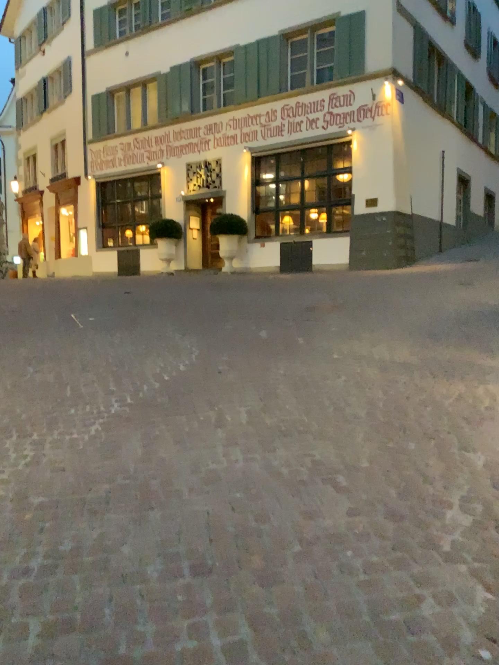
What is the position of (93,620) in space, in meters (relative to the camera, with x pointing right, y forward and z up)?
(-0.51, 1.80, -0.97)

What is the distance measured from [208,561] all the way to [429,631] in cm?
82

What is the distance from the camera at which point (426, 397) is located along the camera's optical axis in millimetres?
3895

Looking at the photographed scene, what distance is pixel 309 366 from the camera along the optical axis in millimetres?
4773

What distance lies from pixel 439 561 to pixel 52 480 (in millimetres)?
1866

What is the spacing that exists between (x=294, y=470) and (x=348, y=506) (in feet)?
1.43

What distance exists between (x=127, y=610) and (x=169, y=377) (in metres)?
2.79

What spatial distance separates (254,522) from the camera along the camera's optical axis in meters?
2.38

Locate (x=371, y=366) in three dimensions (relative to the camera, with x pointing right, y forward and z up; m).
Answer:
(1.05, 4.69, -0.35)

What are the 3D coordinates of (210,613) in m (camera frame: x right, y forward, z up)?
(-0.13, 1.82, -0.95)

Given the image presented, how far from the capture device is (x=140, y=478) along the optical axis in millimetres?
2809

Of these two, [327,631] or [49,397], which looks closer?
[327,631]

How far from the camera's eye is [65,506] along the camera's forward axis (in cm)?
253

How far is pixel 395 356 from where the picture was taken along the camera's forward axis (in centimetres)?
494

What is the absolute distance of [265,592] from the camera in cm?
192

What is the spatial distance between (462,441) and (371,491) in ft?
2.75

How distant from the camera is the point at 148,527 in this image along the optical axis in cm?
235

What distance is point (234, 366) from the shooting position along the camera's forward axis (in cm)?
486

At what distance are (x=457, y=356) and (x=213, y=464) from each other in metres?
2.85
